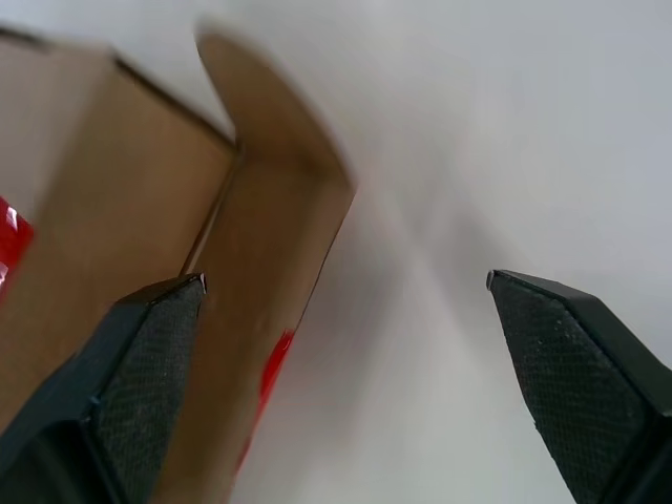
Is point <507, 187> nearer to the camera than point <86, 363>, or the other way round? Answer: Point <86, 363>.
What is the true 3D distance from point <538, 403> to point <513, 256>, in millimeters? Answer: 43 mm.
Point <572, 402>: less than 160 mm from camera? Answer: Yes.
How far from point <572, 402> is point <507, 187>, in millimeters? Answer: 63 mm.
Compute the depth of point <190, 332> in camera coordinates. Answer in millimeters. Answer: 93 mm.
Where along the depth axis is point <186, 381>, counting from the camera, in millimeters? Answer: 91 mm.
